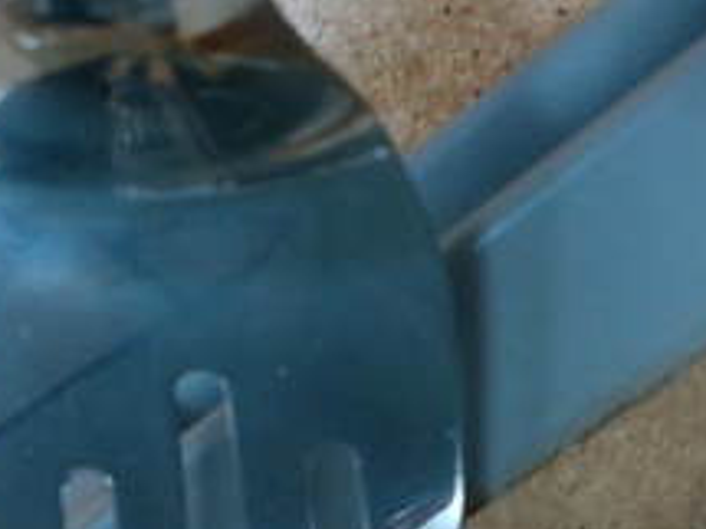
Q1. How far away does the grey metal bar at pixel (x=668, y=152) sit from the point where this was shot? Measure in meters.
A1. 0.089 m

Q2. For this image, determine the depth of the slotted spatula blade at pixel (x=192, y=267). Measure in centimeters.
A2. 7.9 cm

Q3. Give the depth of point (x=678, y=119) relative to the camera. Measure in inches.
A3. 3.4 in

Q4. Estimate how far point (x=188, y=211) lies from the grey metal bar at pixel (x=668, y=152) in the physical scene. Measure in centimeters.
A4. 4.2 cm

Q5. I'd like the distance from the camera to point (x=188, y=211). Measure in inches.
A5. 3.1 in

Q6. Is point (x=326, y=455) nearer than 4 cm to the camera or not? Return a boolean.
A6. false

